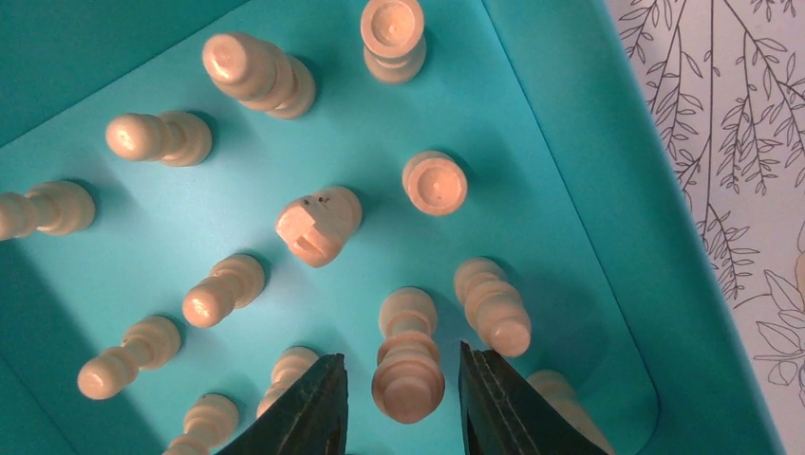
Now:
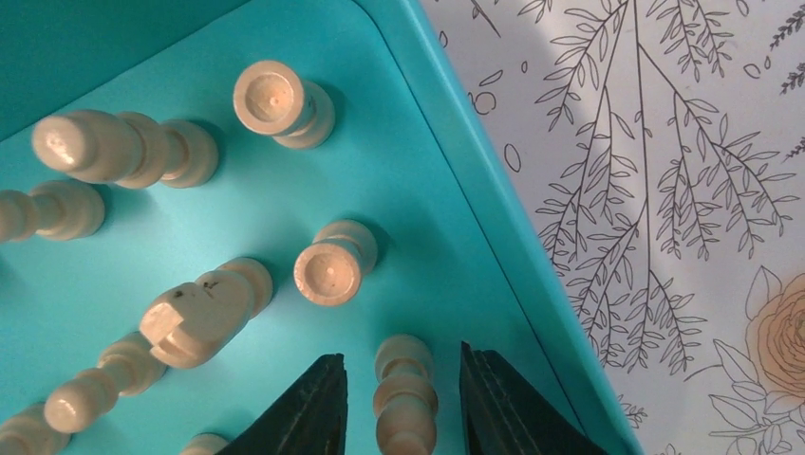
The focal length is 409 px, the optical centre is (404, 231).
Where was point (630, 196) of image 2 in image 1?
[695, 133]
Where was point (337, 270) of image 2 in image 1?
[443, 185]
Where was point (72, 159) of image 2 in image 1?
[233, 74]
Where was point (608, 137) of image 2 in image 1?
[677, 76]
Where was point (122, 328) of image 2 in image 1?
[228, 247]
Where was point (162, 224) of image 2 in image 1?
[263, 154]
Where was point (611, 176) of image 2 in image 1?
[678, 114]
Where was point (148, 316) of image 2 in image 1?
[283, 219]
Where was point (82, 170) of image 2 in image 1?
[238, 84]
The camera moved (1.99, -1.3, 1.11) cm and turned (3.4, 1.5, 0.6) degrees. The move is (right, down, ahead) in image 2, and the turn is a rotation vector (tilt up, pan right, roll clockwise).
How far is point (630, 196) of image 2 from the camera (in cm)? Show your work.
In image 1: (695, 133)
Lens distortion: small
With the camera's turn undone = (695, 133) rotated by (-3.4, -1.5, -0.6) degrees = (675, 157)
Parallax in x = 675 - 630 = 45 px
Pixels from centre = 675 - 404 = 271 px
Depth = (focal length * move right - pixels from centre * move ahead) / parallax = (409 * 1.99 - 271 * 1.11) / 45 = (813.91 - 300.81) / 45 = 513.1 / 45 = 11.4 cm
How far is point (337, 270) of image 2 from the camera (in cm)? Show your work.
In image 1: (443, 185)
Lens distortion: small
With the camera's turn undone = (443, 185) rotated by (-3.4, -1.5, -0.6) degrees = (432, 209)
Parallax in x = 432 - 337 = 95 px
Pixels from centre = 432 - 404 = 28 px
Depth = (focal length * move right - pixels from centre * move ahead) / parallax = (409 * 1.99 - 28 * 1.11) / 95 = (813.91 - 31.08) / 95 = 782.83 / 95 = 8.2 cm
